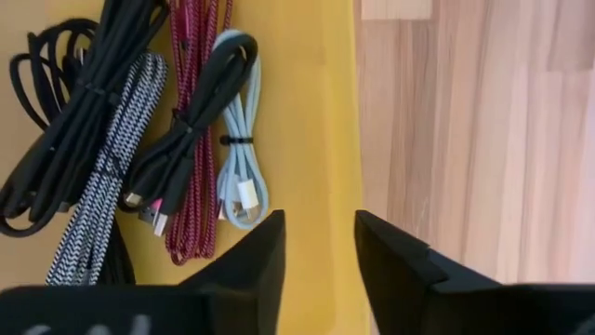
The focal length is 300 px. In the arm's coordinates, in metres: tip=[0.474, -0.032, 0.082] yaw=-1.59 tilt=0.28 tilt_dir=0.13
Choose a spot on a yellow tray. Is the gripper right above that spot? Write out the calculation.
Yellow tray: at (307, 131)
Going straight down, the gripper lands at: (316, 187)
Error right in the image ≈ -0.007 m
Error up in the image ≈ 0.036 m
Image right, in the arm's axes = (cos(yaw), sin(yaw)) = (cos(-1.59), sin(-1.59)) = (-0.019, -1.000)
Image up, in the arm's axes = (-sin(yaw), cos(yaw)) = (1.000, -0.019)
Move = error right × image right + error up × image up = -0.007 × (-0.019, -1.000) + 0.036 × (1.000, -0.019) = (0.036, 0.006) m
New position = tip + move = (0.474, -0.032) + (0.036, 0.006) = (0.510, -0.026) m
Distance to move = √(0.036² + 0.006²) = 0.036 m
Lined up (within 0.02 m)? 0.036 ≥ 0.02, so no
